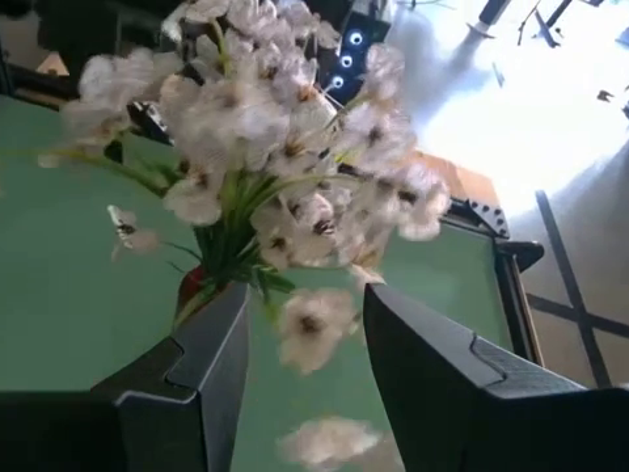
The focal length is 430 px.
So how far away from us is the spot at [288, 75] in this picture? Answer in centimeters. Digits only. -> 18.1
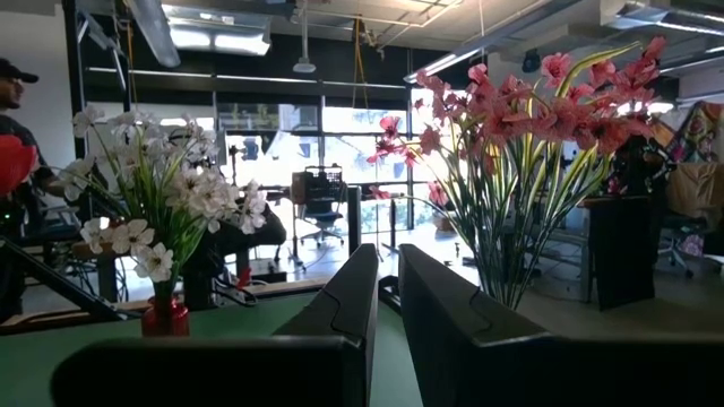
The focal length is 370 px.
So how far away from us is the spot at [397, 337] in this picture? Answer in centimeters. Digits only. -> 59.9
